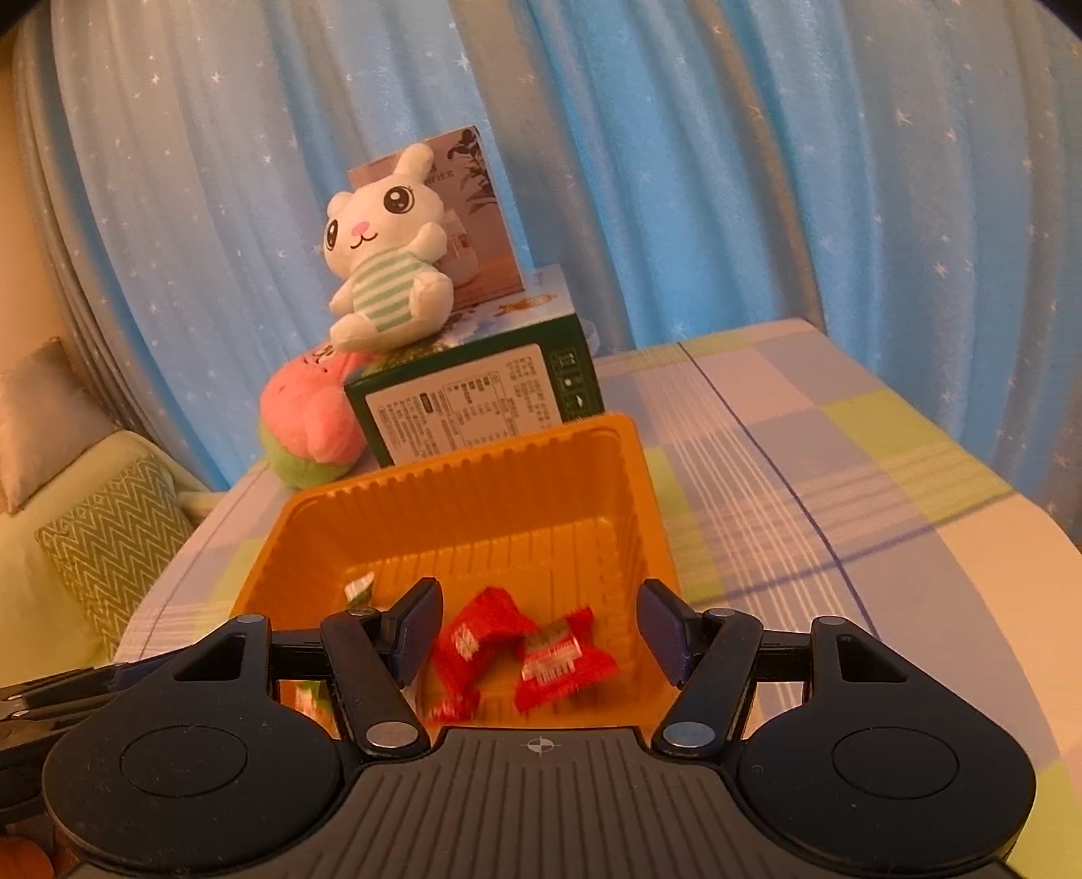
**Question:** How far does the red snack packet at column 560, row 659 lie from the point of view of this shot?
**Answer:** 23.0 centimeters

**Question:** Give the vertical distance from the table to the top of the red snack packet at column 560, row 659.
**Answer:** 3.6 centimeters

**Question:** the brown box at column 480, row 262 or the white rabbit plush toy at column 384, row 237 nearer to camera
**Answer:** The white rabbit plush toy

